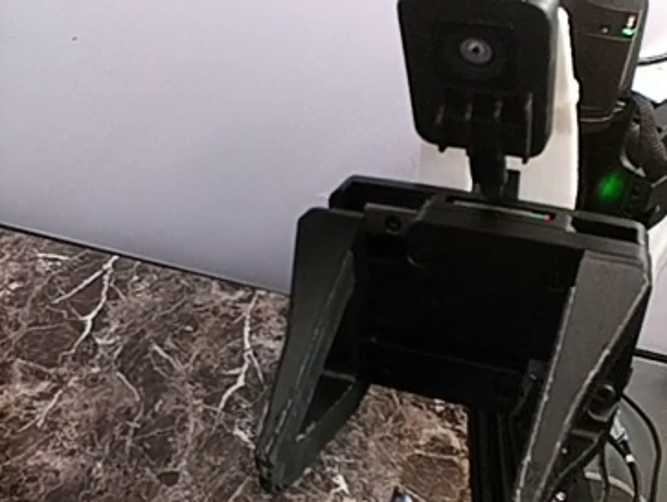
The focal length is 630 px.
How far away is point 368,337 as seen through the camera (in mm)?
205

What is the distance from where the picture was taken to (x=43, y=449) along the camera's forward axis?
43.9cm

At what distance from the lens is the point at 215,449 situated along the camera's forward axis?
482 millimetres

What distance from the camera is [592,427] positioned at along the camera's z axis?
16.5cm

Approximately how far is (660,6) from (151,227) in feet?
2.097

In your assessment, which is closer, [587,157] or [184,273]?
[587,157]

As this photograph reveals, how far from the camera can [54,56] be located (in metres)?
0.689

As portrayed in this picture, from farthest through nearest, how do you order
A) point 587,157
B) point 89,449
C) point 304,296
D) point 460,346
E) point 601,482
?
point 601,482 → point 89,449 → point 587,157 → point 460,346 → point 304,296

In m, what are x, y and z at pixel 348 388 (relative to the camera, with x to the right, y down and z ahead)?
(0.004, 0.042, 0.190)

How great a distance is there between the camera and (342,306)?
17.2cm

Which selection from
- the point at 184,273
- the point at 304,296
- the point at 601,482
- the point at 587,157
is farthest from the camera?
the point at 184,273

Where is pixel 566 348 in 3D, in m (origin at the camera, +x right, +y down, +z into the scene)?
(0.056, 0.023, 0.143)

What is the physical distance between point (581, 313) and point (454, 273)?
0.154 feet

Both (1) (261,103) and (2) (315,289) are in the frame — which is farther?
(1) (261,103)

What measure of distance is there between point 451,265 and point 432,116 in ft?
0.146

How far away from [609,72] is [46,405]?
1.558 ft

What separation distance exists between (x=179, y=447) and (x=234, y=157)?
35.4cm

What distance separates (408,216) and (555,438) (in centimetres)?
8.1

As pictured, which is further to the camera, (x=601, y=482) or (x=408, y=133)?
(x=408, y=133)

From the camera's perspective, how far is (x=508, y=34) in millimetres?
137

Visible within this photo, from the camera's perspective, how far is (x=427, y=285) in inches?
7.67

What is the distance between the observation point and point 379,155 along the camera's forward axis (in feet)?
2.254

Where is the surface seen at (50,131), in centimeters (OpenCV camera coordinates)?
(-35.3, -15.5, 73.1)
